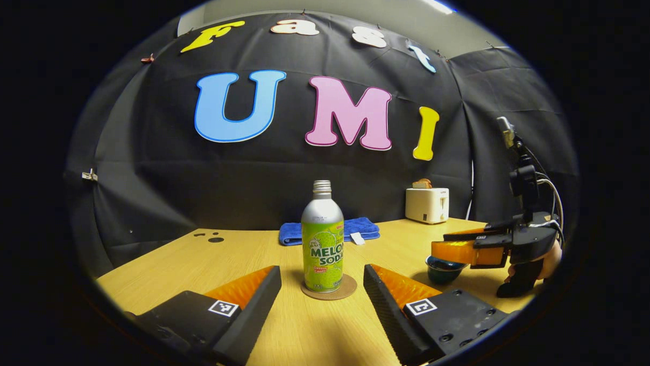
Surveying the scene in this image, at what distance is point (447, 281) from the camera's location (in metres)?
0.184

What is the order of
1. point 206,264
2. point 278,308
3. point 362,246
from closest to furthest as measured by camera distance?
point 278,308 → point 206,264 → point 362,246

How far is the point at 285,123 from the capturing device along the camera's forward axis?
1.700ft

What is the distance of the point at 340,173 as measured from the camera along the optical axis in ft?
1.995

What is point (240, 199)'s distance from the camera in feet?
1.696

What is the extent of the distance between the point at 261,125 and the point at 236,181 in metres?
0.219

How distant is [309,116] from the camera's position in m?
0.536

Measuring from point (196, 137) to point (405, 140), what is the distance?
808 millimetres

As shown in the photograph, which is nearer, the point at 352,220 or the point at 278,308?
the point at 278,308

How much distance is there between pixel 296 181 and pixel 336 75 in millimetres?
478

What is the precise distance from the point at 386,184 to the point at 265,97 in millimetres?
589

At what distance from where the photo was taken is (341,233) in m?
0.213

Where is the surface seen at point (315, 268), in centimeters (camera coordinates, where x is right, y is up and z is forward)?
(-1.3, -13.2, 20.7)

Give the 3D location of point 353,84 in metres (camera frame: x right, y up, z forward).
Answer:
(0.111, 0.434, 0.559)

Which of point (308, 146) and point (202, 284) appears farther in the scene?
point (308, 146)

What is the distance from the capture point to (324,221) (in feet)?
0.651

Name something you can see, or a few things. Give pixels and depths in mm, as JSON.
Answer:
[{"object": "teacup", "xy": [443, 268], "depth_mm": 184}]

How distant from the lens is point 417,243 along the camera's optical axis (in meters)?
0.420
